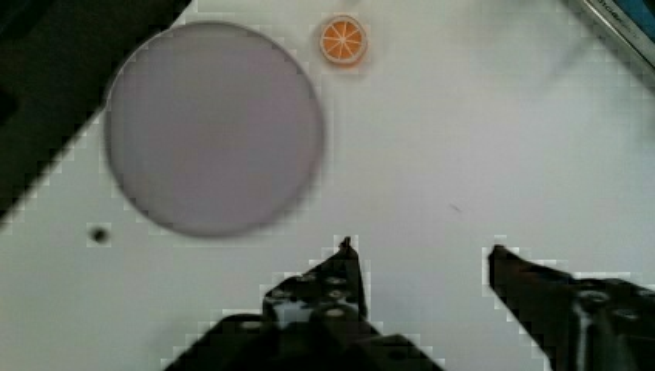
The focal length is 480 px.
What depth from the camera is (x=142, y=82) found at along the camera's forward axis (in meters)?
0.535

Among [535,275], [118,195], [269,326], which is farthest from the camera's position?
[118,195]

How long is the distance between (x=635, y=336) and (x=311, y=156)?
1.519 ft

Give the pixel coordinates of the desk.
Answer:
[478,139]

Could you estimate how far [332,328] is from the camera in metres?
0.102

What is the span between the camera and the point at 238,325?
0.335 ft

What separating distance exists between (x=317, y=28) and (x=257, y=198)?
211 millimetres

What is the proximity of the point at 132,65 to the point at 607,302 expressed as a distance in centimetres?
53.4

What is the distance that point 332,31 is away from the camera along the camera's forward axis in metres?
0.560

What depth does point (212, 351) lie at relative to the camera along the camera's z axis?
92 millimetres

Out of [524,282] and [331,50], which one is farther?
[331,50]

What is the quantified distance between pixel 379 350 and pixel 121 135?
1.728 feet

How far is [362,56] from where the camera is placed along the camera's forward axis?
0.561 meters

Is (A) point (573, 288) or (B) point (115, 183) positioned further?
(B) point (115, 183)

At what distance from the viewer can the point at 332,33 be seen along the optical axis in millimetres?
560

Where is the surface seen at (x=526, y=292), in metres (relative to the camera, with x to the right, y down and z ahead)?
(0.061, 0.036, 0.153)

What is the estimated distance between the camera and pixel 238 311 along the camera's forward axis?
1.791 feet

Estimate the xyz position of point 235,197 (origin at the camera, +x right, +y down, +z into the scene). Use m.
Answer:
(-0.114, 0.019, 0.545)
